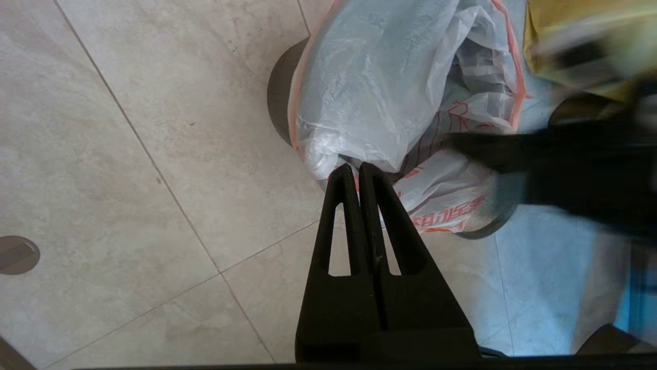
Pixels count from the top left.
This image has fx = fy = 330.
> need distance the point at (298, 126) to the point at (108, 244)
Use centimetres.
44
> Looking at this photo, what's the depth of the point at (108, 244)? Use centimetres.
52
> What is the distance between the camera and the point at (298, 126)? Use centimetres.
26
